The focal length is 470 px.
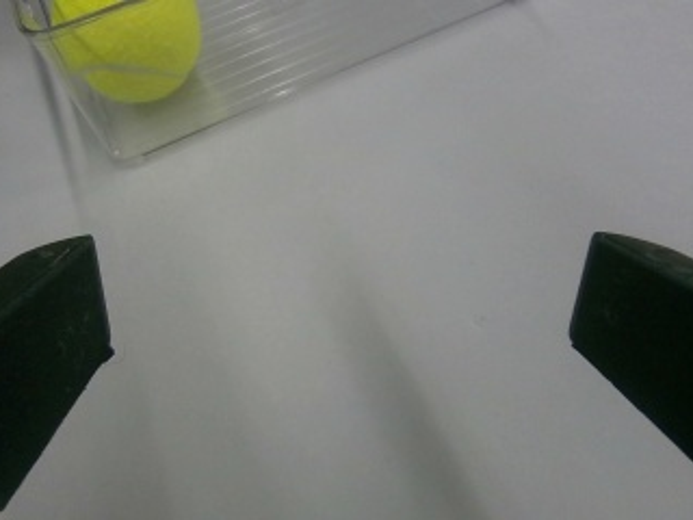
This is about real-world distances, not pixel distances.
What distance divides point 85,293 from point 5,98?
9.99 inches

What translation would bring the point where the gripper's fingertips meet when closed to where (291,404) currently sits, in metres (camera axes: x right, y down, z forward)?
(-0.019, 0.047, 0.061)

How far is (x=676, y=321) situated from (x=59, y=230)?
232 millimetres

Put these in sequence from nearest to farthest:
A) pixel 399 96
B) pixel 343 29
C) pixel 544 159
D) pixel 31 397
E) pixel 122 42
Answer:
1. pixel 31 397
2. pixel 122 42
3. pixel 544 159
4. pixel 399 96
5. pixel 343 29

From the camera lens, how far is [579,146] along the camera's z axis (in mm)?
227

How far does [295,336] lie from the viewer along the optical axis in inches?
7.33

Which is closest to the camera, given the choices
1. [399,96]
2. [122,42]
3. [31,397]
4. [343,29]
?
[31,397]

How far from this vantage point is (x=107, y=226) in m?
0.21

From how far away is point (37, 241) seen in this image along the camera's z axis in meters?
0.21

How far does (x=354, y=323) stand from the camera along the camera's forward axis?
188 millimetres

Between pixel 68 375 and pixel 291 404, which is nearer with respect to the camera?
pixel 68 375

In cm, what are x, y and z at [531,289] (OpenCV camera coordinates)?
(7.3, 1.2, 19.4)

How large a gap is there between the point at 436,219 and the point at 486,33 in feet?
0.41

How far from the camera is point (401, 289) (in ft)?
0.64

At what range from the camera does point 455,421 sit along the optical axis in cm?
17.0

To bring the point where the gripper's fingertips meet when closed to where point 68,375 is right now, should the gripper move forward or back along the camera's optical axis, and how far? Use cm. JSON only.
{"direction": "back", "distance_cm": 4.1}

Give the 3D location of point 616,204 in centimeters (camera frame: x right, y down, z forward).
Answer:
(11.5, -2.4, 21.2)

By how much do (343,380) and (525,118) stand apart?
0.509 feet

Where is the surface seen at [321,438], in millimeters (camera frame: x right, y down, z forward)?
(-9, 64, 168)

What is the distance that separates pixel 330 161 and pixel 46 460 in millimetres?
171

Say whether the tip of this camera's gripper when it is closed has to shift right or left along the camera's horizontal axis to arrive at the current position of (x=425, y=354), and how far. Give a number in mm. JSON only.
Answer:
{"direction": "right", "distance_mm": 31}

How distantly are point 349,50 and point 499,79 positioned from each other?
8.1cm

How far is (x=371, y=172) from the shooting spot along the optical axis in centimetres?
22.3

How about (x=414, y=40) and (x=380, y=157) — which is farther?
(x=414, y=40)

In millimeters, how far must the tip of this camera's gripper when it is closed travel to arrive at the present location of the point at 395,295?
84

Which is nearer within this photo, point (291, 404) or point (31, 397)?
point (31, 397)

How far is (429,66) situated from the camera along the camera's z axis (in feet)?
0.83
